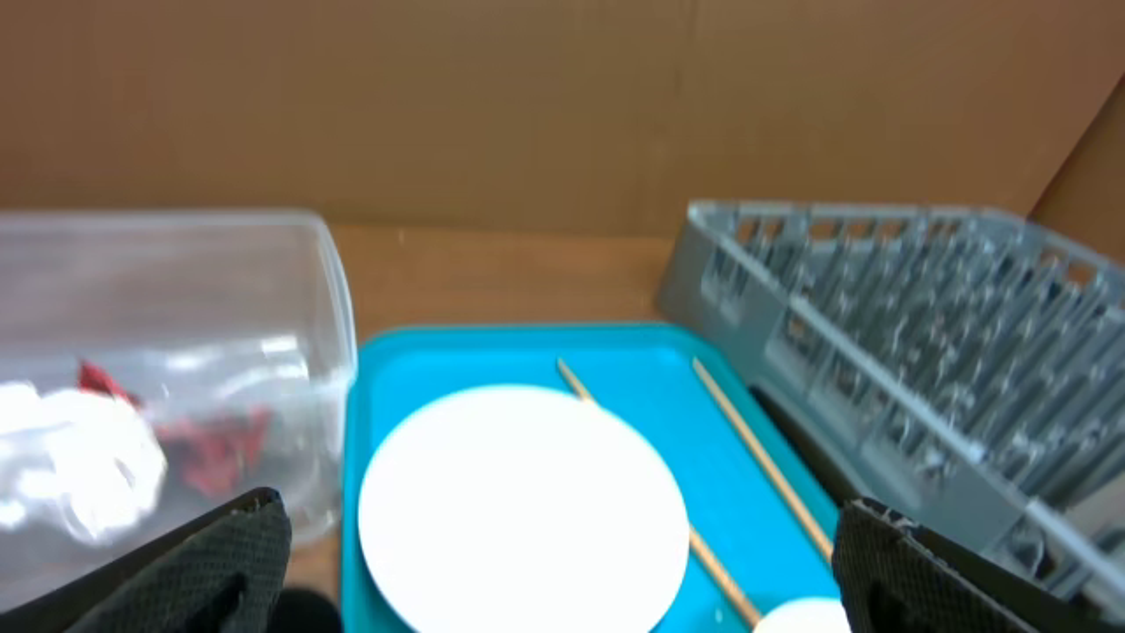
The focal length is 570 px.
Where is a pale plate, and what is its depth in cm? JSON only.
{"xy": [524, 516], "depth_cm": 33.5}
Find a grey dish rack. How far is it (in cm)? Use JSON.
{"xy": [818, 273], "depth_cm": 60.6}
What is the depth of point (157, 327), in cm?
38.7
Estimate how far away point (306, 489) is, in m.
0.305
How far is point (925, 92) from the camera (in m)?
0.690
